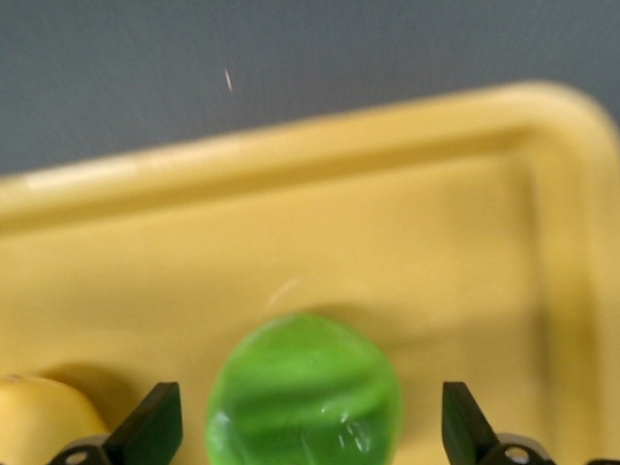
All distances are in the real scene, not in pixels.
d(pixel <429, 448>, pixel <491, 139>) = 15.0 cm
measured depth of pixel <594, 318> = 17.4 cm
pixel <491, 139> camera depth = 17.9 cm
